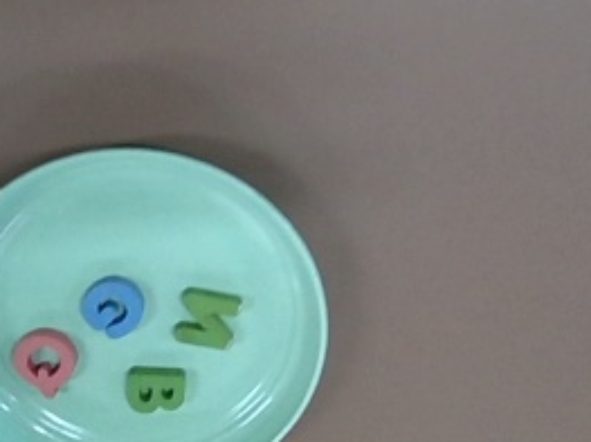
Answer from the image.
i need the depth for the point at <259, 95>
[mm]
432mm

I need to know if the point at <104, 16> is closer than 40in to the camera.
Yes

